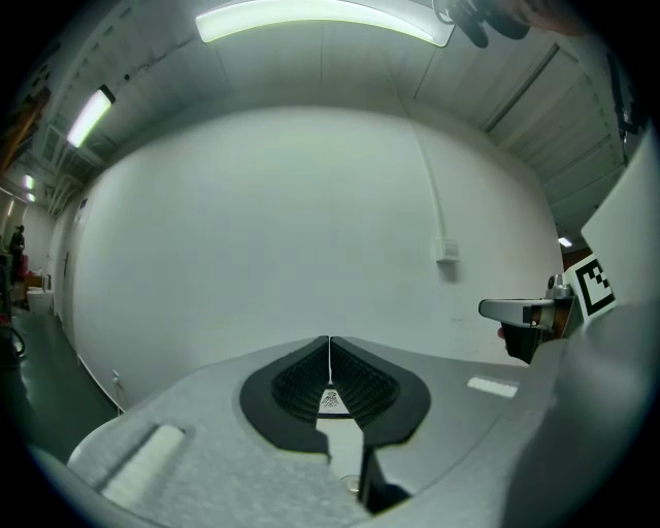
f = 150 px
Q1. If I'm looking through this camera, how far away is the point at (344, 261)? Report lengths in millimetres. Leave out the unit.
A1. 519

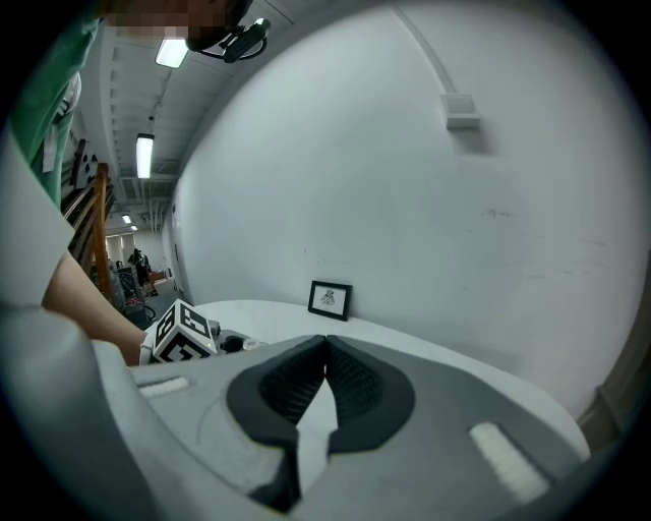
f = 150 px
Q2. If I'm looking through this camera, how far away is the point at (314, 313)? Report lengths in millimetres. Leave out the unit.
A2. 519

